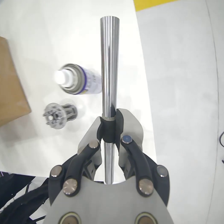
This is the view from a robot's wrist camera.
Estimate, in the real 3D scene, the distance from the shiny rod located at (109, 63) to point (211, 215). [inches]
Looks like 58.9 in.

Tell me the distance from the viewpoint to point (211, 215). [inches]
It's 30.6 in away.

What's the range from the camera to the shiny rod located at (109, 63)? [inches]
That's 3.7 in.

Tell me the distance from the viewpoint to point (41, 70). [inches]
10.8 in from the camera.

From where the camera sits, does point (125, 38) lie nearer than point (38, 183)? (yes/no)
Yes.

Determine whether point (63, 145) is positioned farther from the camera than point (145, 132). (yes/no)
Yes.

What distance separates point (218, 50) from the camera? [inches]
About 24.7 in.

